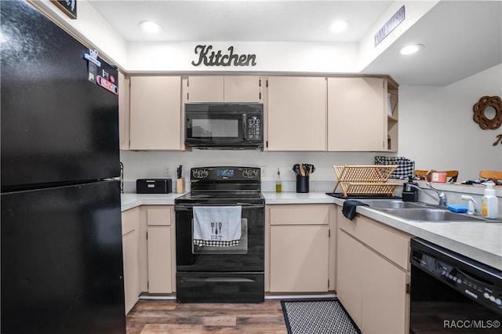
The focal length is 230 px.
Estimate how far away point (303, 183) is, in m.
2.336
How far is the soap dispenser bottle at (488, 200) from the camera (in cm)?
120.1
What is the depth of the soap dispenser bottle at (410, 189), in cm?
177.3
